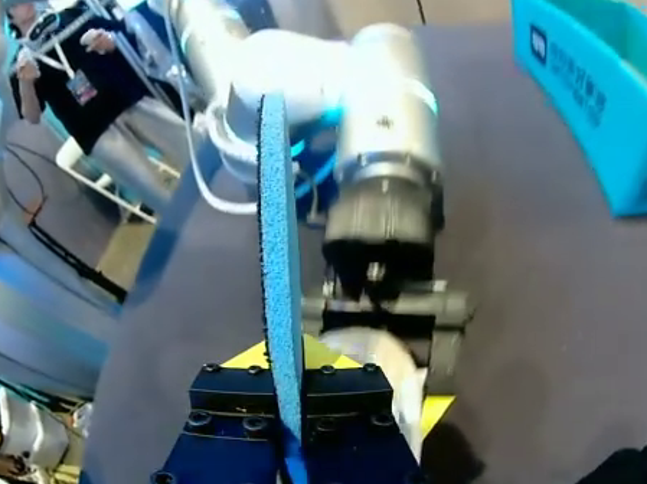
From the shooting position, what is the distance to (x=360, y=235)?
158mm

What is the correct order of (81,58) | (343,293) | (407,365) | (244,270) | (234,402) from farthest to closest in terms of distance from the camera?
(81,58) > (244,270) > (343,293) > (407,365) > (234,402)

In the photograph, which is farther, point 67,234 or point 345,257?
point 67,234

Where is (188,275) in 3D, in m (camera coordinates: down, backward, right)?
(0.046, -0.368, -0.176)

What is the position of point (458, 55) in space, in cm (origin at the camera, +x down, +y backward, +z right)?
(-33.8, -44.7, 26.3)

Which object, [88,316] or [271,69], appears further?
[88,316]

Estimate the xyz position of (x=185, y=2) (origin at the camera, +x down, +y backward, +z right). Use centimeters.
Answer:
(-37.0, -32.2, -20.4)

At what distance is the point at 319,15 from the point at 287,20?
0.233m

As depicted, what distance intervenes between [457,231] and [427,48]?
1.434 feet

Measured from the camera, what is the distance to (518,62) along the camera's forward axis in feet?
1.260

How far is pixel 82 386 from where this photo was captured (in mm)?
515

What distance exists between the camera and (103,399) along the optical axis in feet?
0.967

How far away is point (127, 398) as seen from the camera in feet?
0.945

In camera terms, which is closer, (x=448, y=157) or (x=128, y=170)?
(x=448, y=157)

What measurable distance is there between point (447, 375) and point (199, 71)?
16.69 inches

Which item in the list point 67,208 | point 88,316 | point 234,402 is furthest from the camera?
point 67,208

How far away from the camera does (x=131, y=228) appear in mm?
1915

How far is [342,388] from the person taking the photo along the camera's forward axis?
79 mm

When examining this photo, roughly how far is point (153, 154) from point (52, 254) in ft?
2.402

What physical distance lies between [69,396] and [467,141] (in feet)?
3.332

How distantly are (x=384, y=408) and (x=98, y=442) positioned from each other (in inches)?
16.77

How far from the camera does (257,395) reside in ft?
0.245

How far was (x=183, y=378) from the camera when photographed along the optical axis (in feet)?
0.940
